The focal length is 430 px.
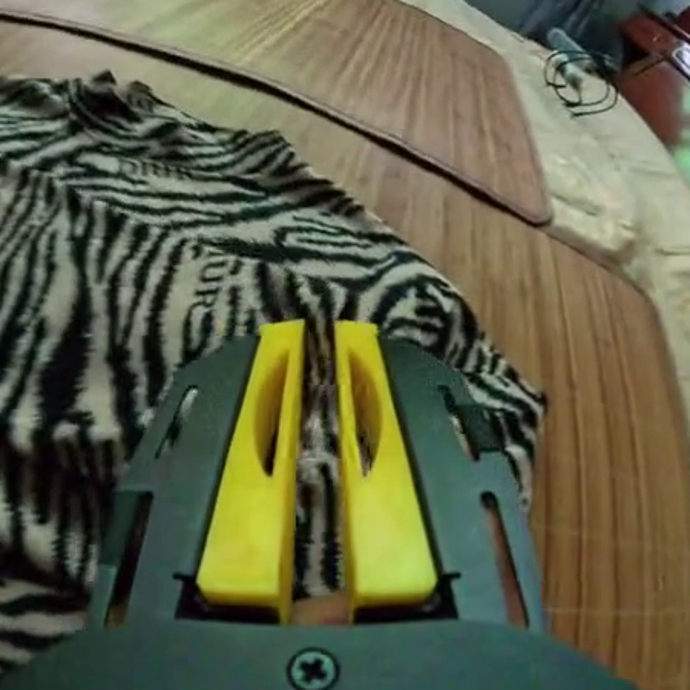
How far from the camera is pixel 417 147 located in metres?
0.416

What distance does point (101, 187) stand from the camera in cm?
24.7

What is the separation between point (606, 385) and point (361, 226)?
0.890ft

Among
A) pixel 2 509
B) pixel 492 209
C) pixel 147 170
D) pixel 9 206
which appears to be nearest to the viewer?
pixel 2 509

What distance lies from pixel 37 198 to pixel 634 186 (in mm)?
820

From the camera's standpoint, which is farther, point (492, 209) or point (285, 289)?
point (492, 209)

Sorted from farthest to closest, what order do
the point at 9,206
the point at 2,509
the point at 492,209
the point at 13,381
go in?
the point at 492,209
the point at 9,206
the point at 13,381
the point at 2,509

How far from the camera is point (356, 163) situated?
366mm

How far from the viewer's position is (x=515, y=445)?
0.247 metres

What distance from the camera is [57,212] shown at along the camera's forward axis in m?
0.228

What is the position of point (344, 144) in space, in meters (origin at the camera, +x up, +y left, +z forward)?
(0.185, 0.000, 0.373)

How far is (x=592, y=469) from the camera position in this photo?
1.003ft

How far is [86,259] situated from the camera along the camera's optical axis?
220 millimetres

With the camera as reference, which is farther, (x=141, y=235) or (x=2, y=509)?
(x=141, y=235)

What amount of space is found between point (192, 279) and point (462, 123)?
431mm

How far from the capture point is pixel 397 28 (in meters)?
0.623

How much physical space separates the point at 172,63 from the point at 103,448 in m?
0.368

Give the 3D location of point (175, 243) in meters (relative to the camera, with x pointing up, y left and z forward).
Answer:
(0.064, 0.105, 0.249)

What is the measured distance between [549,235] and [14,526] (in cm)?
52.7

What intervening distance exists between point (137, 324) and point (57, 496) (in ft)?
0.319

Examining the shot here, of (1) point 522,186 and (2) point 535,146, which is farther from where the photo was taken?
(2) point 535,146

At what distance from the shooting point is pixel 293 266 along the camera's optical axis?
10.90 inches

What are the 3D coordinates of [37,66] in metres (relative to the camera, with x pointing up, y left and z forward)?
(0.260, 0.281, 0.285)
